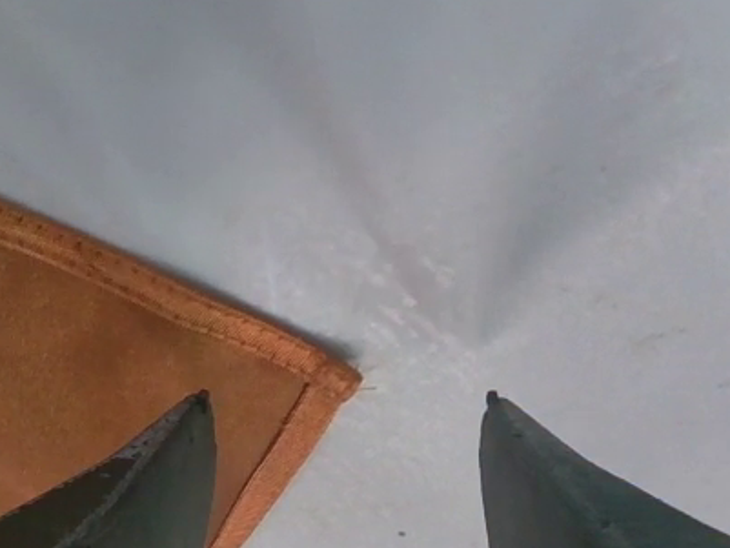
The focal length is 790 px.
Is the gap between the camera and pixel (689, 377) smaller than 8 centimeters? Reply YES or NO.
NO

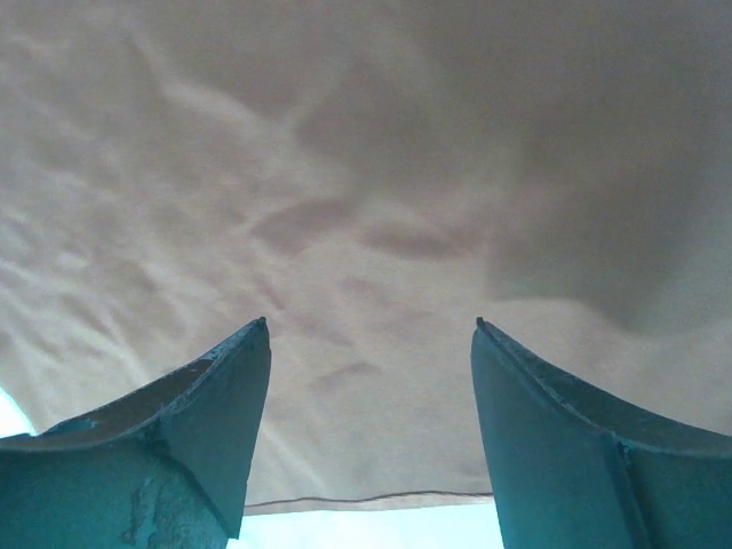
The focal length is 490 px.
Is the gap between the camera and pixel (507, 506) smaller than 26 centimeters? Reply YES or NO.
YES

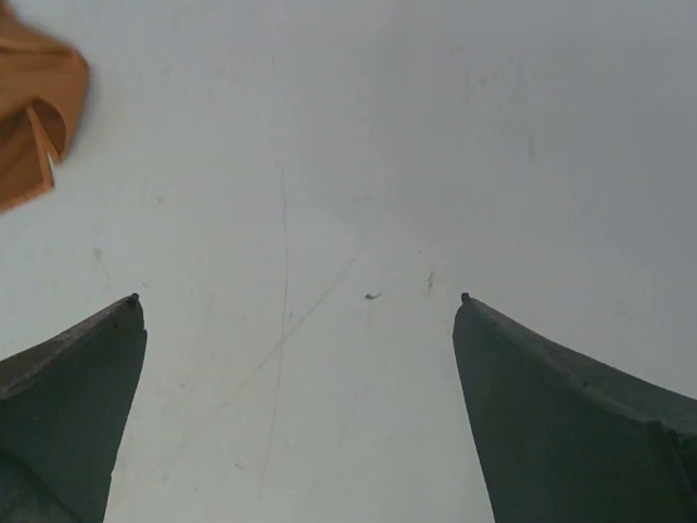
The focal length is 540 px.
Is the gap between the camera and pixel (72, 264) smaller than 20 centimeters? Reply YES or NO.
NO

